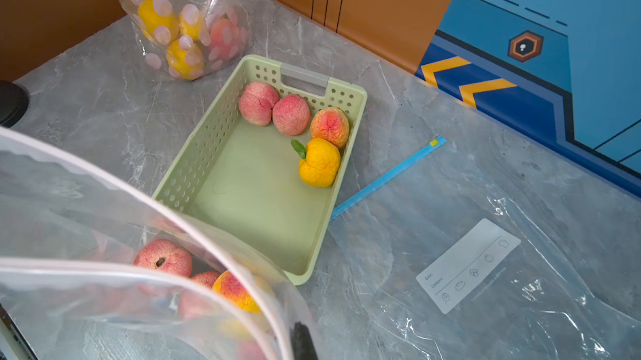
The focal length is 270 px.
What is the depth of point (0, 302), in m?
0.356
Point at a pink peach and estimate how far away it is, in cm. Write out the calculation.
Position in the image: (292, 109)
Edges: (275, 125), (307, 105)
Span in pixels = √((307 - 275)² + (125 - 105)²) = 38 px
True span ≈ 6.0 cm
Distance from the camera = focal length · true span / span in pixels = 270 · 6.0 / 38 = 42.6 cm
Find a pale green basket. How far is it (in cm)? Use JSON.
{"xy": [233, 182], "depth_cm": 43.5}
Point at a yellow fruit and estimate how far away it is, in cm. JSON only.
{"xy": [319, 165], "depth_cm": 39.1}
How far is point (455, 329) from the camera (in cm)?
35.1
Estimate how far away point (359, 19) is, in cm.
58.3
